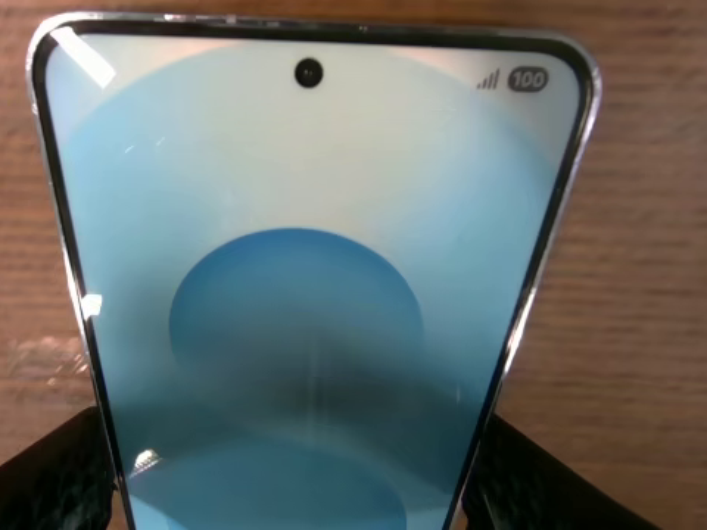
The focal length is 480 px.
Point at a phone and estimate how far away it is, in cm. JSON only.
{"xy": [311, 170], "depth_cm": 6.5}
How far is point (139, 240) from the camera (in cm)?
7.1
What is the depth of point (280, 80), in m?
0.059
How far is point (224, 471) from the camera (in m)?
0.092
